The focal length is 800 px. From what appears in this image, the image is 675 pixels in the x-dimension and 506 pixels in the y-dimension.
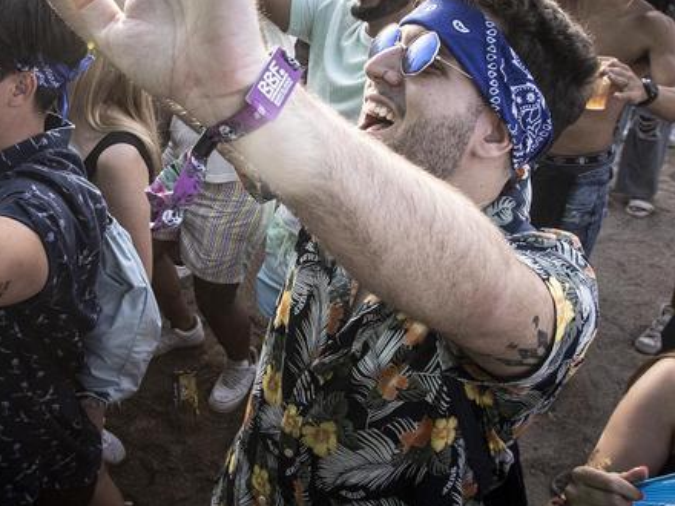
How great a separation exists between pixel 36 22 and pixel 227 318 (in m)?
2.45

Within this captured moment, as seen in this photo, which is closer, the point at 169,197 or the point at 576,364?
the point at 576,364

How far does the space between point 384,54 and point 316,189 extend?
0.73 meters

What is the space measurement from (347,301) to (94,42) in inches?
33.4

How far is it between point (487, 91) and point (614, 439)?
1.05 meters

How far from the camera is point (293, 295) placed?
2.04m

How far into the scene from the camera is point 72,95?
115 inches

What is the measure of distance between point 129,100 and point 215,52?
195cm

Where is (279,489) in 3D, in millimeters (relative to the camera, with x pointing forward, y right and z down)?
(2068, -160, 582)

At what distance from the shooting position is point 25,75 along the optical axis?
6.62ft

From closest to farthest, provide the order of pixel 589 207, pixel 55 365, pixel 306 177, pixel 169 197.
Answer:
pixel 306 177
pixel 55 365
pixel 169 197
pixel 589 207

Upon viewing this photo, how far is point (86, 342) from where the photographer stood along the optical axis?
7.68ft

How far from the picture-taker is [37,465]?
7.23 feet

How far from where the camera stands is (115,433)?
4.17m

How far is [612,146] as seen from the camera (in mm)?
4584

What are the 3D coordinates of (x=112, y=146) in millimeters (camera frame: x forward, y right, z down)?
(2845, -825, -392)

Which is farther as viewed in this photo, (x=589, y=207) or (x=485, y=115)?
(x=589, y=207)

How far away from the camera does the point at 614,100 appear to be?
391 centimetres

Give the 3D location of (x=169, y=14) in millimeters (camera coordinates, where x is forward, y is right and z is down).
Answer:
(1282, -276, -395)

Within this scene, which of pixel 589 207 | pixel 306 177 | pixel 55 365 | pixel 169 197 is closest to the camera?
pixel 306 177

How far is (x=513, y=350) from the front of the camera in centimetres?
148

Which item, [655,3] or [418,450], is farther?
[655,3]

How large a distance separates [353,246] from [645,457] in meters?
1.38
